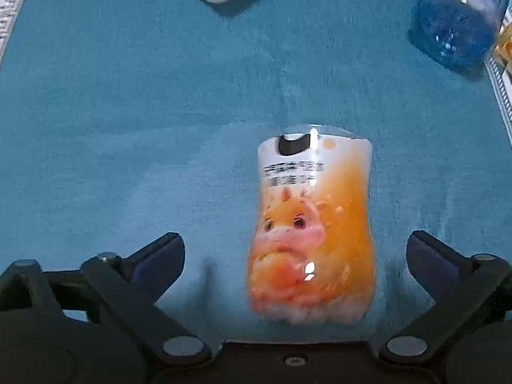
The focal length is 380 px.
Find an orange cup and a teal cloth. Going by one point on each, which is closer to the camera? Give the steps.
Orange cup: at (311, 230), depth ≈ 15.5 cm
Teal cloth: at (124, 102), depth ≈ 23.1 cm
Comparison: 15.5 < 23.1
Answer: orange cup
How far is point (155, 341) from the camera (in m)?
0.061
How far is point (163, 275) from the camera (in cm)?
12.4
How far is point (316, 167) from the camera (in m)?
0.165
